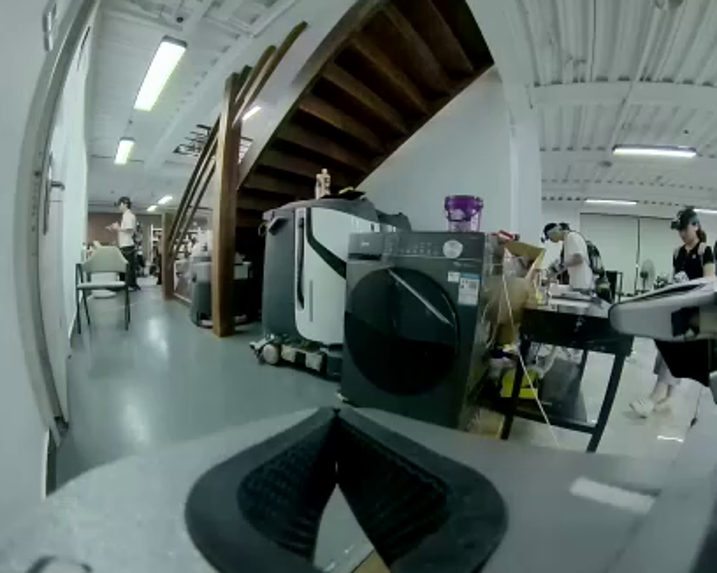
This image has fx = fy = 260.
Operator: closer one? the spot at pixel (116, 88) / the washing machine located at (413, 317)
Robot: washing machine located at (413, 317)
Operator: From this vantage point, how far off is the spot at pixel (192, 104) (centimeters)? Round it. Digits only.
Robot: 222
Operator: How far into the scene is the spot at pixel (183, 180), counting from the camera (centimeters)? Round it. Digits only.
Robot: 392
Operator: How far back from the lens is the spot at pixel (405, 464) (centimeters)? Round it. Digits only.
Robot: 7
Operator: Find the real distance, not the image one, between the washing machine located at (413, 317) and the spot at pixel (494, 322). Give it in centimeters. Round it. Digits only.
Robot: 51
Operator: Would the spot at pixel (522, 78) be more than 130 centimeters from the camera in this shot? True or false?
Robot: true
